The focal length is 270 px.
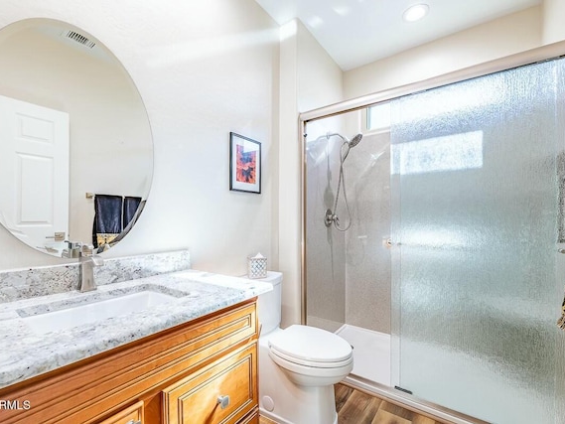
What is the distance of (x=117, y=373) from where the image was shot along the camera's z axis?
2.07ft

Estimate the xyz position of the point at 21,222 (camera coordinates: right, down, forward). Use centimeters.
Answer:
(-88, 4, 89)

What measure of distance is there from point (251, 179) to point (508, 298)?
1626 mm

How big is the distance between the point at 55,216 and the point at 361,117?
7.70 ft

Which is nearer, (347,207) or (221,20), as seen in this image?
(221,20)

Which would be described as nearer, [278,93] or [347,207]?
[278,93]

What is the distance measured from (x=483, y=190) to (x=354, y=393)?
150cm

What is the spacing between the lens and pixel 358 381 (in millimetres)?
1858

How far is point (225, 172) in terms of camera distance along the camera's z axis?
5.54 ft

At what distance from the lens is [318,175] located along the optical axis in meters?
2.33

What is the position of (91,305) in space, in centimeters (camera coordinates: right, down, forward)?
(-66, 32, 93)

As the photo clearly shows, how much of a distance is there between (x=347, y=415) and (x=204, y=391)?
117 centimetres

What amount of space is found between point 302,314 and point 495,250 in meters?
1.32

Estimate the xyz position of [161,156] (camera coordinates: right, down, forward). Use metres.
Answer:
(-0.60, -0.28, 1.32)

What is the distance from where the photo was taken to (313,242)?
7.28 feet

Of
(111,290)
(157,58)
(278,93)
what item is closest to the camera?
(111,290)

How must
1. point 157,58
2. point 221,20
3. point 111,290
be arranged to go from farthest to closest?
point 221,20 > point 157,58 > point 111,290

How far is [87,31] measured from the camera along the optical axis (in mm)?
1064

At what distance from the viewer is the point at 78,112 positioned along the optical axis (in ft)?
3.42

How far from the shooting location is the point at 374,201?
2.58m

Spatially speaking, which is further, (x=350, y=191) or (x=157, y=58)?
(x=350, y=191)

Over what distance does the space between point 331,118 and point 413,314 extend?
1.64m

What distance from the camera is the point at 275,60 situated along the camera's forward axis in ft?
7.05
